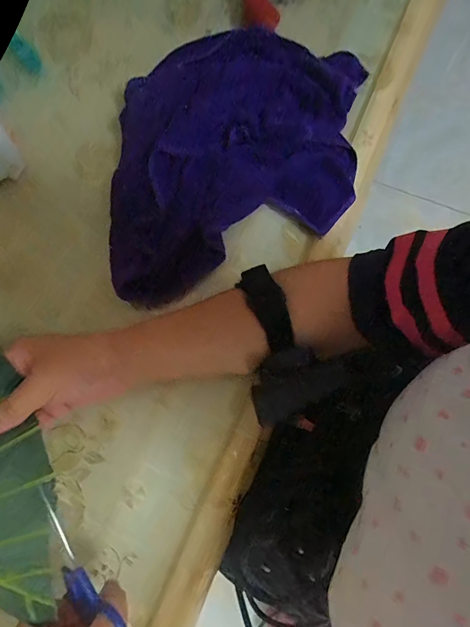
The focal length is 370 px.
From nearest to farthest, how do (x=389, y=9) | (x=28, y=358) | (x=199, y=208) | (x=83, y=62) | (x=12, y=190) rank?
(x=28, y=358), (x=199, y=208), (x=12, y=190), (x=83, y=62), (x=389, y=9)

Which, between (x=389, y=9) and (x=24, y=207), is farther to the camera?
(x=389, y=9)

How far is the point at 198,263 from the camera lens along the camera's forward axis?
0.352 m

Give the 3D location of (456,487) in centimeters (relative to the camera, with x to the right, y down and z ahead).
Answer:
(10.9, 8.6, 18.3)

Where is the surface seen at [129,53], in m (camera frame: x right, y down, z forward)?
(-0.120, -0.296, 0.421)

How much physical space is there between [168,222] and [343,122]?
0.199 meters

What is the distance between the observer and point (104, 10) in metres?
0.444

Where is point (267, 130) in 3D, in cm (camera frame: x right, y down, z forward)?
(3.1, -17.8, 35.8)

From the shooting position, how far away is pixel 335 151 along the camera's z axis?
0.361 metres

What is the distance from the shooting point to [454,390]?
207 millimetres

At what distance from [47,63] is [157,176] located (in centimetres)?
22.8

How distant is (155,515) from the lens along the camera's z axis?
0.992ft

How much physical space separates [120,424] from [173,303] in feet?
0.383

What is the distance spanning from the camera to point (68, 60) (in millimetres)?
425

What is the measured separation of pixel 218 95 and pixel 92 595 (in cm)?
40.5

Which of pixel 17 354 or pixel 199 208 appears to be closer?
pixel 17 354

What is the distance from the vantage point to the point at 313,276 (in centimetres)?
29.2

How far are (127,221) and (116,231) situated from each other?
0.015 meters

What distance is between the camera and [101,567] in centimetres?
29.2

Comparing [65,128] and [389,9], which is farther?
[389,9]

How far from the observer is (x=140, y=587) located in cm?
28.7

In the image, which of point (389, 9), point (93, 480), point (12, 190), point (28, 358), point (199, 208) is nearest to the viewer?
point (28, 358)

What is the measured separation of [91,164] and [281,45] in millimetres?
224
